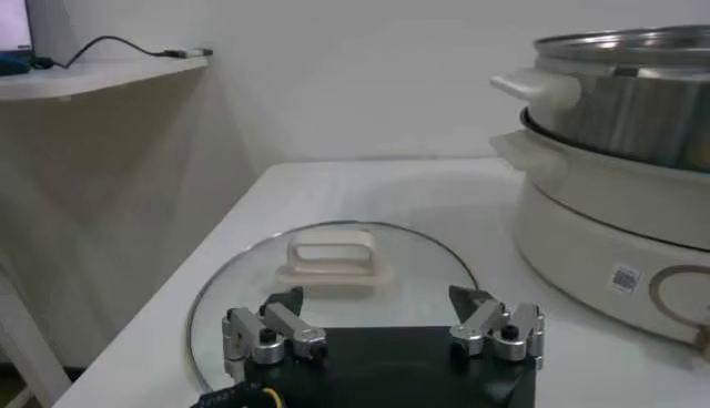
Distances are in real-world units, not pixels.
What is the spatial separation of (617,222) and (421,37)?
1.529 ft

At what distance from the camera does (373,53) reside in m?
0.640

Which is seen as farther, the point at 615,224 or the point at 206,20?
the point at 206,20

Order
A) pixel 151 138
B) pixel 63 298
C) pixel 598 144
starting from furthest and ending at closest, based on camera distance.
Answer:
pixel 63 298
pixel 151 138
pixel 598 144

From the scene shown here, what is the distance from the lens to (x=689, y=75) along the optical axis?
0.701 feet

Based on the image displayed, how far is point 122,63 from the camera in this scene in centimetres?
57.0

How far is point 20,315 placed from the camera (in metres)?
0.934

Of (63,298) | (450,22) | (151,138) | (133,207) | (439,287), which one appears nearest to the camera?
(439,287)

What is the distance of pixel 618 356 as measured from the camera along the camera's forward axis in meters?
0.285

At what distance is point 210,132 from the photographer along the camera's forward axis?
729mm

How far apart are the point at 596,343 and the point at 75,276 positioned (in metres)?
1.114

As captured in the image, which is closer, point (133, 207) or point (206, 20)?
point (206, 20)

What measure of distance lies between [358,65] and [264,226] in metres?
0.340

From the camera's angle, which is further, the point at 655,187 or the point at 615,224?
the point at 615,224

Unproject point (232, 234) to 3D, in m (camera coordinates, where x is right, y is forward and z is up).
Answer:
(-0.173, 0.500, -0.037)

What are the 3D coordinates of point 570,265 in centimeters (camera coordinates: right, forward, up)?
(19.1, 32.5, -5.2)

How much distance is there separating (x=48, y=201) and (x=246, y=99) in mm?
554

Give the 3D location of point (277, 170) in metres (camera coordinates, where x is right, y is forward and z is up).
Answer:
(-0.154, 0.699, 0.071)

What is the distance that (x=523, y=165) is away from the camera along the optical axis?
0.311 meters

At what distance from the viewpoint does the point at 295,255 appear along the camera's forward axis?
36.2cm

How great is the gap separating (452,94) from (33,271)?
110.3cm

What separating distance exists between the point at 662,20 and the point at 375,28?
45.6cm

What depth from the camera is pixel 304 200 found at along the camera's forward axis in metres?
0.575
